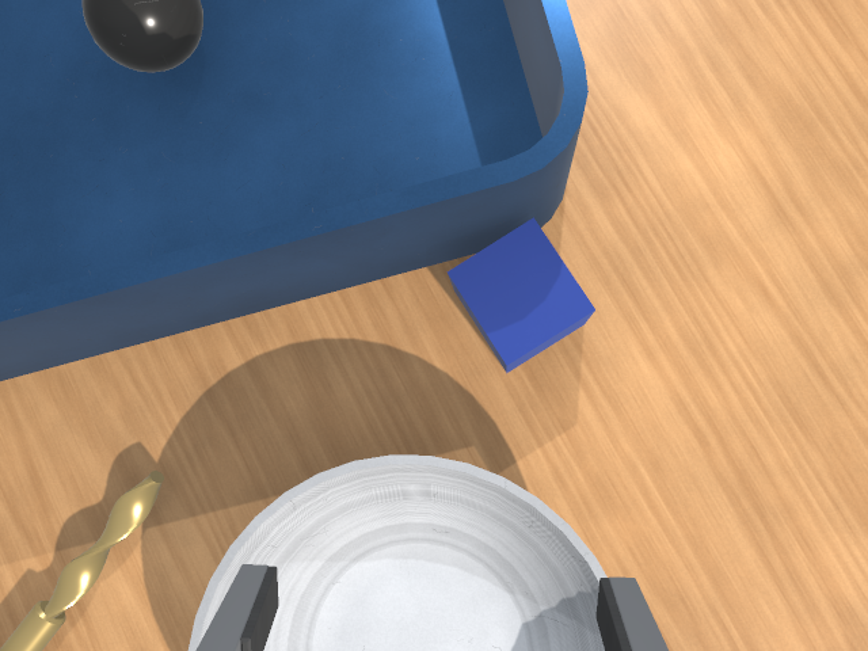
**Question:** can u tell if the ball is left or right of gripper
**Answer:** left

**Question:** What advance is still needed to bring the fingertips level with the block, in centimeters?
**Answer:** 10.0 cm

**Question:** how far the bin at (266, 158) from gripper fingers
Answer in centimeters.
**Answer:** 19.4 cm

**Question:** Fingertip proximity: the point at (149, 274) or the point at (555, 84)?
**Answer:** the point at (149, 274)

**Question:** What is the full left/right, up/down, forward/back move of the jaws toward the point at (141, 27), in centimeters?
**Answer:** 10.8 cm left / 12.4 cm up / 14.8 cm forward

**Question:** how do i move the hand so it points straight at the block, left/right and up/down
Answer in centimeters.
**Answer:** 2.5 cm right / 3.9 cm up

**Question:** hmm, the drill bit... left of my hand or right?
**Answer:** left

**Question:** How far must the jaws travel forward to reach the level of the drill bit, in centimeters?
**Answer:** 9.6 cm

